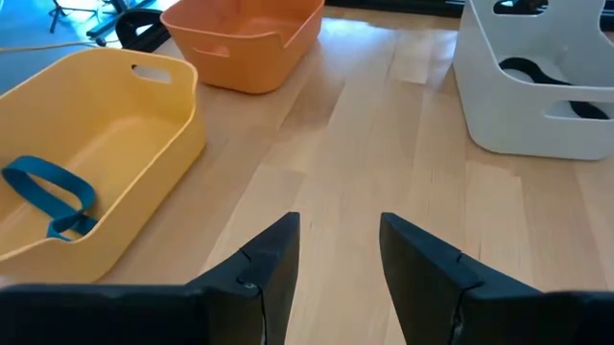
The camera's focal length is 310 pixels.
the orange basket seen at [244, 38] alignment move from the gripper's centerline: Left by 7 cm; up by 8 cm
lateral gap from the jaws to the yellow basket seen at [107, 121]: Left by 23 cm
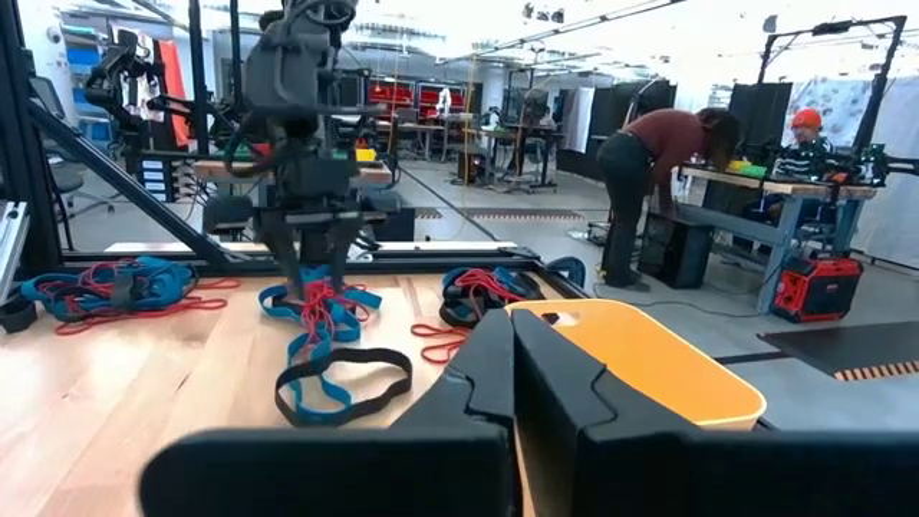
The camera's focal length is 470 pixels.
the yellow rounded plastic tub seen at [646, 354] alignment move from the gripper's centerline: Right by 17 cm; down by 19 cm
